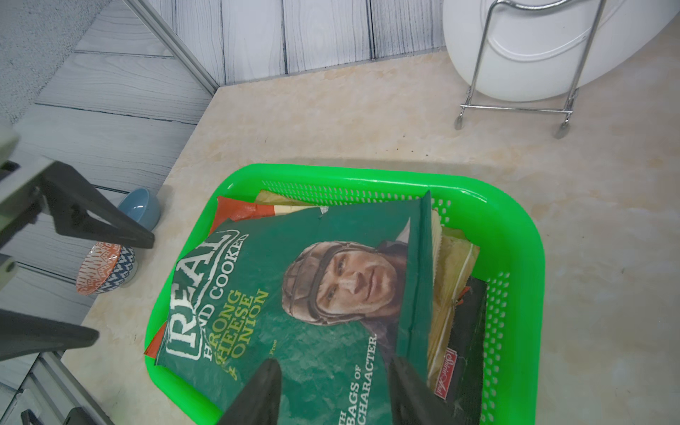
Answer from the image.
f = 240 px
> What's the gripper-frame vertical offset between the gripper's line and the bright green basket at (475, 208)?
up: 0.008 metres
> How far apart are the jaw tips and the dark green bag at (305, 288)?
0.119 metres
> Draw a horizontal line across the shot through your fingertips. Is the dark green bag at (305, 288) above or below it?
above
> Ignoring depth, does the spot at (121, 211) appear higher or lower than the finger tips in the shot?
higher
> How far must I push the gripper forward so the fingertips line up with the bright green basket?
0.130 metres
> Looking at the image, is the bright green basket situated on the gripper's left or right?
right
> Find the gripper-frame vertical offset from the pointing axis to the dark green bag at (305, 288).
down: 0.052 metres
